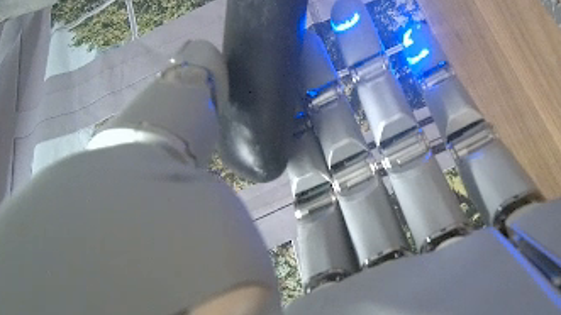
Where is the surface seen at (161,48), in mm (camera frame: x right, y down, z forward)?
(-203, -183, 783)

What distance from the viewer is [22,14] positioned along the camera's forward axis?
1.012m

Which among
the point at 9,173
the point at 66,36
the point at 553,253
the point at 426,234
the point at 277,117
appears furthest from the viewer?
the point at 66,36

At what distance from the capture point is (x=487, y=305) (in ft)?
0.177

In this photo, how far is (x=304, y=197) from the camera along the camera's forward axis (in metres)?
0.127

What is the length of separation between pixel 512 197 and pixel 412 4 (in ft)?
1.983

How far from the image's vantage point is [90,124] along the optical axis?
75.7cm

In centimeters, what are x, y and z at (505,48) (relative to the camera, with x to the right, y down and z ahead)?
(21.8, -9.9, 33.2)

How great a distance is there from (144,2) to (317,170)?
0.836 metres

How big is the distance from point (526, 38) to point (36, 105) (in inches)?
32.65

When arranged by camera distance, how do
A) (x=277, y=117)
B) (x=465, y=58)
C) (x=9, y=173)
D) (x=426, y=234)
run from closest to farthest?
(x=426, y=234) → (x=277, y=117) → (x=465, y=58) → (x=9, y=173)

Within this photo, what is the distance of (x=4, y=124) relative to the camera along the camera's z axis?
820 mm

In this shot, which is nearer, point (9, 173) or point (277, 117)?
point (277, 117)

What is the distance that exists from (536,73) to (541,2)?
0.196 feet

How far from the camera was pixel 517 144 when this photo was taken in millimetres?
369

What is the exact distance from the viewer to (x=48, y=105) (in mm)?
816

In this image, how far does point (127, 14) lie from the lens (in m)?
0.865

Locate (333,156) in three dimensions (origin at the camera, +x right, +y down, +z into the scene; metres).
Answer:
(0.018, 0.000, 0.126)

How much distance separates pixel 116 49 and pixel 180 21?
131mm

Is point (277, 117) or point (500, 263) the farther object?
point (277, 117)

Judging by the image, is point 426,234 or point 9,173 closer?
point 426,234

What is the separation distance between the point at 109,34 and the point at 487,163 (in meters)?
0.870

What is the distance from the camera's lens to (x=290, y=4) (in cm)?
12.9
